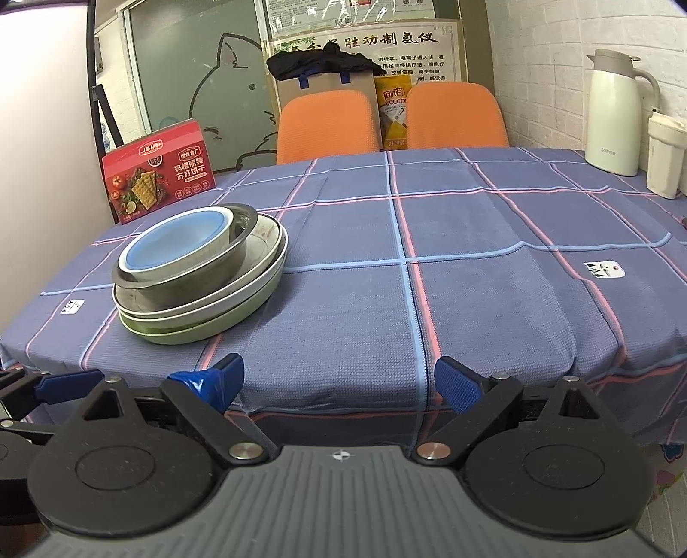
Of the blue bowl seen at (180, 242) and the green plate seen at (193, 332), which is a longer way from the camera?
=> The blue bowl.
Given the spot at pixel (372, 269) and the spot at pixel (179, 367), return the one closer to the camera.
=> The spot at pixel (179, 367).
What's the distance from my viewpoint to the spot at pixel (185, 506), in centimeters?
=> Roughly 3.7 cm.
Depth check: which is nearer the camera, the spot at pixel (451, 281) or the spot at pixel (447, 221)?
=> The spot at pixel (451, 281).
